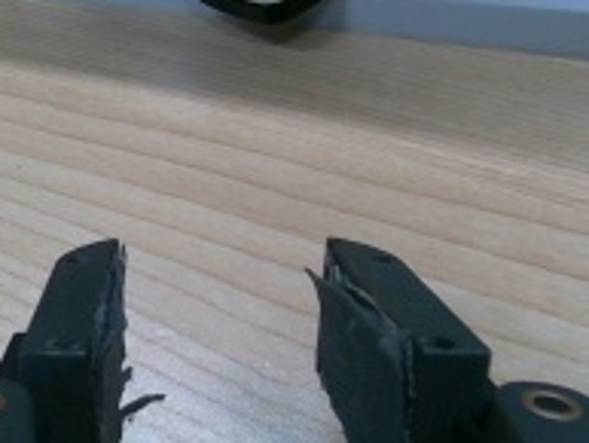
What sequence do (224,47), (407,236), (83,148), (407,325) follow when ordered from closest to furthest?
(407,325) < (407,236) < (83,148) < (224,47)

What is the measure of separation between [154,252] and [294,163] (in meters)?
0.042

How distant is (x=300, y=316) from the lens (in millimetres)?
141

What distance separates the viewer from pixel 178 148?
0.181 m

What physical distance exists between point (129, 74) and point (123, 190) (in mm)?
52

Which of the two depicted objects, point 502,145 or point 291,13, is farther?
point 291,13

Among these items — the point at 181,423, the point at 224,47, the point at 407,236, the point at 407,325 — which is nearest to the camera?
the point at 407,325

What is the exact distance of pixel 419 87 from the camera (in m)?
0.186

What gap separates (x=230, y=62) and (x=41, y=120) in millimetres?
60

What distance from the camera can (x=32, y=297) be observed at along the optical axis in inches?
5.92

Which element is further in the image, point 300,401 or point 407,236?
point 407,236

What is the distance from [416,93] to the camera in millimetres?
185

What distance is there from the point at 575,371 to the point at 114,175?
0.116 meters

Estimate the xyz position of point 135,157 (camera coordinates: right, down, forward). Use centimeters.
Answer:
(-4.4, -1.8, 18.0)

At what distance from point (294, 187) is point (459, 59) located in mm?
61

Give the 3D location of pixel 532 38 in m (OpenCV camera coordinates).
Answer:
(0.060, -0.047, 0.188)

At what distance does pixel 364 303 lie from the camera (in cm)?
8.1

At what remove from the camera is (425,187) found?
16.3cm

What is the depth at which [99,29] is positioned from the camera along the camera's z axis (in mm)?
226

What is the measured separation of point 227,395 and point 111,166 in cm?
7.9

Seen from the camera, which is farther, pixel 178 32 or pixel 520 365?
pixel 178 32

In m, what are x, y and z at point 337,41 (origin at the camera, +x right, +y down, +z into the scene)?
(0.011, -0.053, 0.204)

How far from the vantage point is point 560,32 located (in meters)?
0.185
